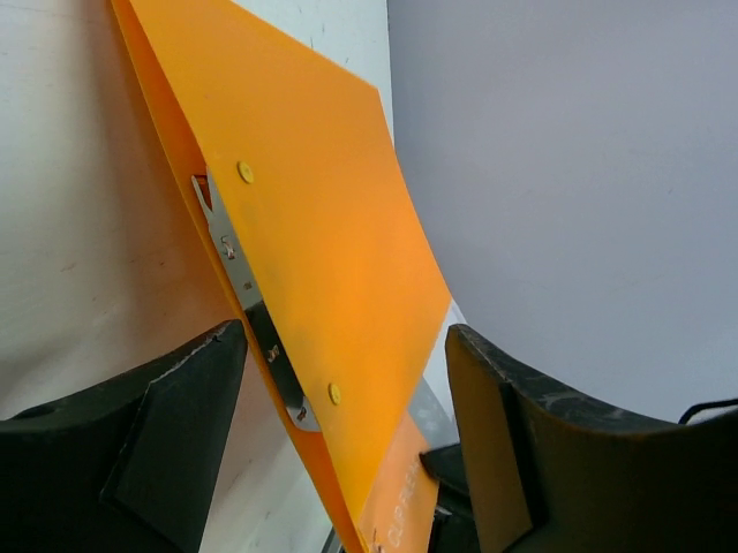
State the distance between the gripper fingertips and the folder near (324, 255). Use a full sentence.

From the fingertips, the distance to the folder near (324, 255) comes to 40 mm.

